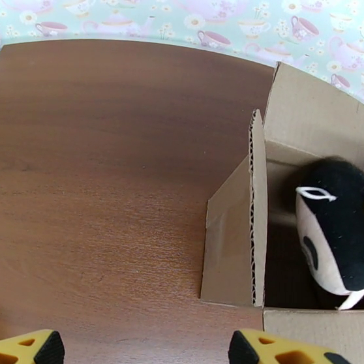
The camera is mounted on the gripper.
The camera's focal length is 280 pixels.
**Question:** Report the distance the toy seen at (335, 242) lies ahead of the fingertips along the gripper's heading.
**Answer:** 0.075 m

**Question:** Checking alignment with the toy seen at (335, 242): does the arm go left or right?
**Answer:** right

